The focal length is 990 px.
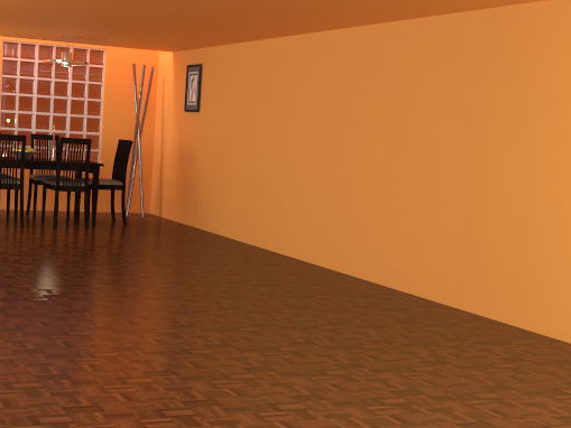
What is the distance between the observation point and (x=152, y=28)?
7863mm

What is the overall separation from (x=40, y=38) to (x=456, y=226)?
5.15m

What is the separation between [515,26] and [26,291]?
3014 mm

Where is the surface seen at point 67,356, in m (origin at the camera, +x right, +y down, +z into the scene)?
(-0.87, 0.58, 3.94)

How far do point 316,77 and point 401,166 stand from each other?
1343 millimetres

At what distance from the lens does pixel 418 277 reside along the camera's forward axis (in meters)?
6.22

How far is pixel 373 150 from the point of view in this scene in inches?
265

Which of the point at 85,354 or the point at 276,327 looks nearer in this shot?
the point at 85,354

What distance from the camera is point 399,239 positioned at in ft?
21.1

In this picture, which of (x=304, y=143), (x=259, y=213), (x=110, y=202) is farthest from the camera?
(x=110, y=202)

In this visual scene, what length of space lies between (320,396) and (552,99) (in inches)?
92.7

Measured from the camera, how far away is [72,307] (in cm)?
499

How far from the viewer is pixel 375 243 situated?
6.68m

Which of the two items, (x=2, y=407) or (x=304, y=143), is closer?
(x=2, y=407)

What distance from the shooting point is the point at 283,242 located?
25.8 ft

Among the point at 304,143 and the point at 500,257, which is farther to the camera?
the point at 304,143

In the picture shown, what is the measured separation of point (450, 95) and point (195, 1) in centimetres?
163

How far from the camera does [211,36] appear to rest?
825cm

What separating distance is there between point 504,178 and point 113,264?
263cm

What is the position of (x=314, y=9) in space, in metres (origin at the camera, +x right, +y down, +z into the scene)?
(0.17, -1.25, 6.14)

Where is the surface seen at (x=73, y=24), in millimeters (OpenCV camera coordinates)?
(-1687, -1514, 7843)

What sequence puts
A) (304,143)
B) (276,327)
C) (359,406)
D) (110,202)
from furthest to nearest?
1. (110,202)
2. (304,143)
3. (276,327)
4. (359,406)

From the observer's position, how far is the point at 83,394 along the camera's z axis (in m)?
3.40
